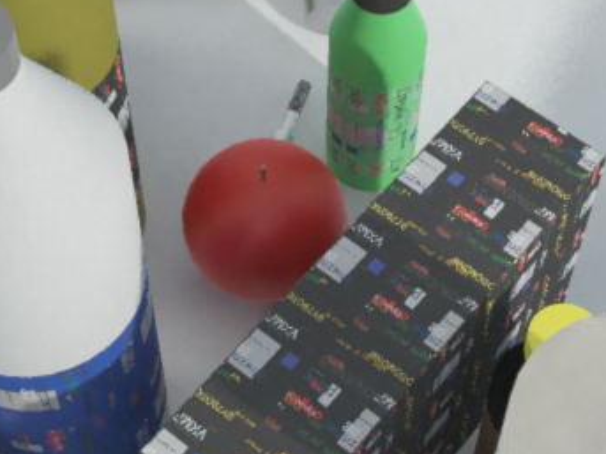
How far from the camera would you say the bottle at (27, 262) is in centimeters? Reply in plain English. Close to 54.7 cm.
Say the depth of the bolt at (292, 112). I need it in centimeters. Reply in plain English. 85.5 cm from the camera.
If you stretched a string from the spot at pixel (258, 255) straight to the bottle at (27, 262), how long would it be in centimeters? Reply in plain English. Approximately 21.7 cm.
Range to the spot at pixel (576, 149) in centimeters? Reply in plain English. That's 66.1 cm.
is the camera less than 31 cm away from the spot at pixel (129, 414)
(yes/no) No
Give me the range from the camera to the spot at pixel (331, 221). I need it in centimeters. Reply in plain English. Close to 76.4 cm.
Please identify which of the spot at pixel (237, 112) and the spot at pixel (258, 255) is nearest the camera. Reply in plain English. That would be the spot at pixel (258, 255).
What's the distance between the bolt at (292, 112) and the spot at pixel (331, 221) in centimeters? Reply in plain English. Close to 11.0 cm.
